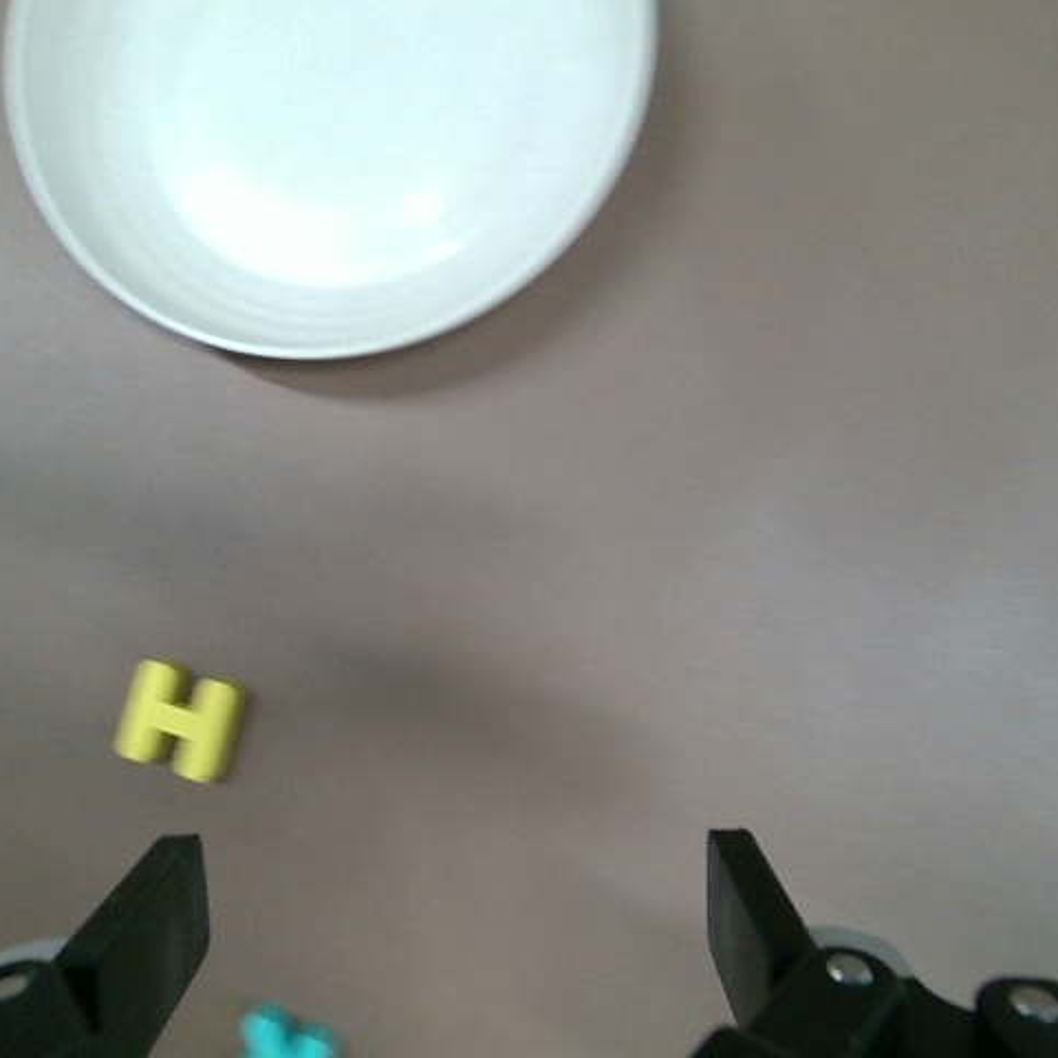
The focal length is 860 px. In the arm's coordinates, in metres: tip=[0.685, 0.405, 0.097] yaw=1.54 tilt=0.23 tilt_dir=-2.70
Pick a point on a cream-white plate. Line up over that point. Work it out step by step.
Cream-white plate: at (296, 177)
Going straight down, the gripper lands at: (510, 753)
Offset right in the image: about -0.069 m
Offset up in the image: about 0.187 m
Image right, in the arm's axes = (cos(yaw), sin(yaw)) = (cos(1.54), sin(1.54)) = (0.031, 1.000)
Image up, in the arm's axes = (-sin(yaw), cos(yaw)) = (-1.000, 0.031)
Move = offset right * image right + offset up * image up = -0.069 * (0.031, 1.000) + 0.187 * (-1.000, 0.031) = (-0.189, -0.063) m
Target = tip + move = (0.685, 0.405) + (-0.189, -0.063) = (0.496, 0.342) m
Distance to move = sqrt((-0.189)^2 + (-0.063)^2) = 0.199 m
Lined up before moving (within 0.02 m)? 0.199 >= 0.02, so no
